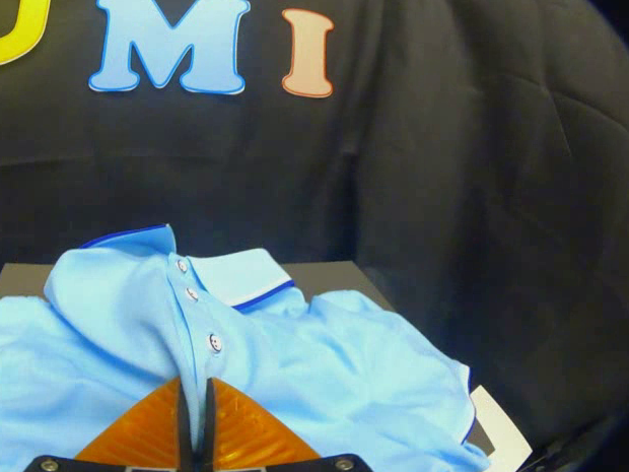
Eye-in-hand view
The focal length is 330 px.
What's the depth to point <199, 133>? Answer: Approx. 71.5 cm
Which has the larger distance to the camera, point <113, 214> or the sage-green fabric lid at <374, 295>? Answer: I don't see a sage-green fabric lid.
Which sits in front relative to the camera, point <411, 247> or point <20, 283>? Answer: Point <20, 283>
